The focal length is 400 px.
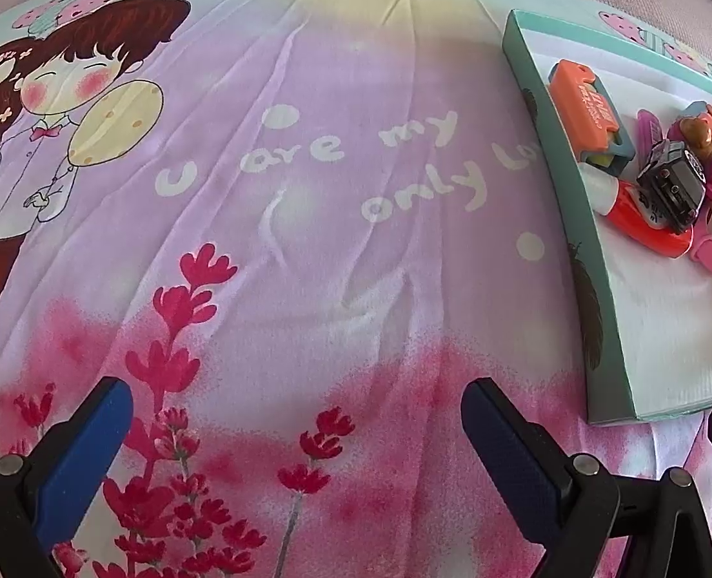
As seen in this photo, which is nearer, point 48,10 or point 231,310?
point 231,310

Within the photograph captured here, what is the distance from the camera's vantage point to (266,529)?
0.115m

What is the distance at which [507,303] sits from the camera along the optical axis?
0.154m

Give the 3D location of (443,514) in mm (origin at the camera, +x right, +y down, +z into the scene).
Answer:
(33, 79, 121)

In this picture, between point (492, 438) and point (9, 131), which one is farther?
point (9, 131)

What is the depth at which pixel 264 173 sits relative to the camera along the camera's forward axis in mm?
170

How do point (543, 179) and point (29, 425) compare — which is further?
point (543, 179)

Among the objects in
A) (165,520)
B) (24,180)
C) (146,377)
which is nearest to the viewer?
(165,520)

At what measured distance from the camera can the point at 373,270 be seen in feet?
0.511

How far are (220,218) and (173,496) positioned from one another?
0.114 meters

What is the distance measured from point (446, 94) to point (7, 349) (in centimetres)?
26.0

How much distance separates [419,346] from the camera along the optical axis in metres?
0.145

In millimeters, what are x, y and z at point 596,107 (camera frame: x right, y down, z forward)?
(134, -93, 168)

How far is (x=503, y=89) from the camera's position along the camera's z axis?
0.658ft

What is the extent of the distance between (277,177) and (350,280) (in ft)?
0.194

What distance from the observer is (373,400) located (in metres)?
0.137

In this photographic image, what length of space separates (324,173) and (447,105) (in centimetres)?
8.2

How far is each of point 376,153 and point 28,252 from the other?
7.14 inches

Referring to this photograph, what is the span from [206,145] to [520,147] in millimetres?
160

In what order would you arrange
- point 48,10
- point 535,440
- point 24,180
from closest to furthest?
point 535,440, point 24,180, point 48,10

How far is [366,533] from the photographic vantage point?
11.7 centimetres

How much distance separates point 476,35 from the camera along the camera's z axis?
8.61 inches

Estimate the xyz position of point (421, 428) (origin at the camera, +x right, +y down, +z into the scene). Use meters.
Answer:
(0.024, 0.049, 0.134)
